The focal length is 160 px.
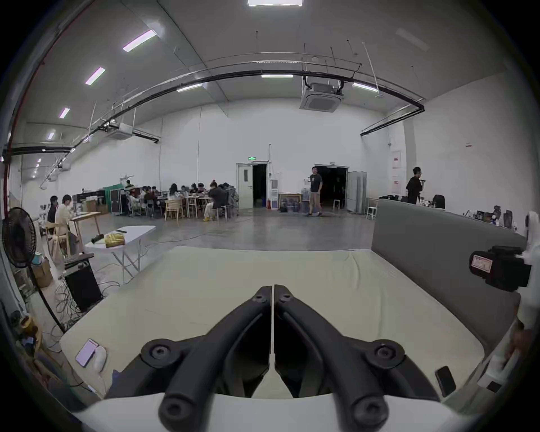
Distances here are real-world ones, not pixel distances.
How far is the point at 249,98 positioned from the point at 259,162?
3.224 metres

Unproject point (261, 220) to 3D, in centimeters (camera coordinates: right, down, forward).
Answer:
(-28.3, 13.6, 495.9)

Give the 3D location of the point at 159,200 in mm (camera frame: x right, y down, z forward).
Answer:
(-4004, -574, 4880)

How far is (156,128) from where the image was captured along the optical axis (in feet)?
21.348

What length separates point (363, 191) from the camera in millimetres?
5835

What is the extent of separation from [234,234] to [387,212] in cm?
307.8

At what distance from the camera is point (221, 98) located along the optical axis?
17.787ft

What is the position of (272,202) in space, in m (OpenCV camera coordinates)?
(0.118, -0.633, 6.970)

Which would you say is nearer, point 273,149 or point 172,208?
point 172,208

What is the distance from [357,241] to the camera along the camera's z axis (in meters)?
3.127

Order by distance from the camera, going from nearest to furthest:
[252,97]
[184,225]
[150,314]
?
[150,314]
[184,225]
[252,97]

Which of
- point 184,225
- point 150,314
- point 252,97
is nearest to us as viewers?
point 150,314

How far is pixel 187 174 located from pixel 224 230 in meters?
4.927

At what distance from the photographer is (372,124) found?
5.603 metres

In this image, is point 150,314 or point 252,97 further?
point 252,97

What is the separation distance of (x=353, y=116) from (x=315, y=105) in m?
4.422

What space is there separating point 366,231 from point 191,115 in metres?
8.926

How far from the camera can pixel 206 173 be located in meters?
6.974

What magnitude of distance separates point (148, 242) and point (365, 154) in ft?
28.990

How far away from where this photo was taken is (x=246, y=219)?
520.8 cm

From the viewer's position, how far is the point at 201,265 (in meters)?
1.114

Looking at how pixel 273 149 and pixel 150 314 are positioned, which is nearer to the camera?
pixel 150 314

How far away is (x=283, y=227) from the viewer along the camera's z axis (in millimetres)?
4298
